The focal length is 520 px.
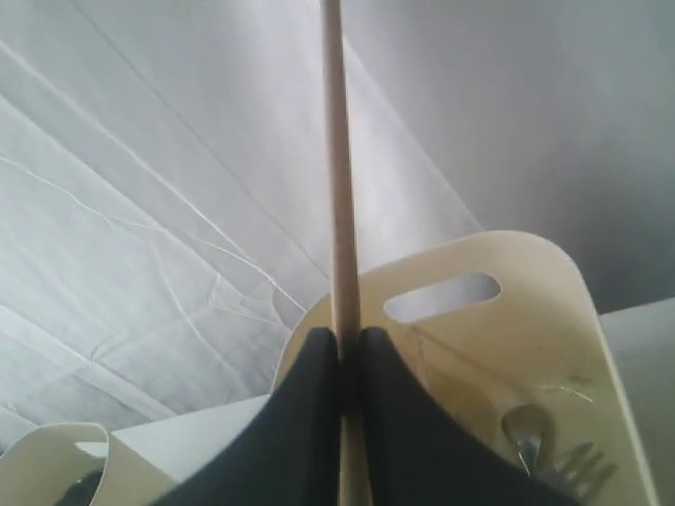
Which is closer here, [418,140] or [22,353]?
[418,140]

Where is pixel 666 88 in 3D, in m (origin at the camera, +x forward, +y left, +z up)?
(0.318, -0.200, 0.086)

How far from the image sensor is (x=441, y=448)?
7.1 cm

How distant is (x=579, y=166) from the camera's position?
1.194 ft

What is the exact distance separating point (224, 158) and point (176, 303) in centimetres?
21.6

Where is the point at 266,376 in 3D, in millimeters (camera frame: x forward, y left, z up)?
(615, 82, -174)

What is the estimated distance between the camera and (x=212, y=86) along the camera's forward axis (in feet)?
1.218

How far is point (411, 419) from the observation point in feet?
0.259

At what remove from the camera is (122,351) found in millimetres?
631

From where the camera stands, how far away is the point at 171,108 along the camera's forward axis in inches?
15.36

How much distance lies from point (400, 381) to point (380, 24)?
0.268 m

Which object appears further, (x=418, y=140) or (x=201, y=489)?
(x=418, y=140)

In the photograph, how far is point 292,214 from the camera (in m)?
0.450

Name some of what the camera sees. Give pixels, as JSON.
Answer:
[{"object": "fork", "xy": [575, 464]}, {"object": "spoon", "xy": [522, 427]}]

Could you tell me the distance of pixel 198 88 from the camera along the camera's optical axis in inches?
14.71

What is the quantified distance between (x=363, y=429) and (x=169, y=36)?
334 mm

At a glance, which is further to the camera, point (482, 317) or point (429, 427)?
point (482, 317)

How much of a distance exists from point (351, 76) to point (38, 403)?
0.682 meters
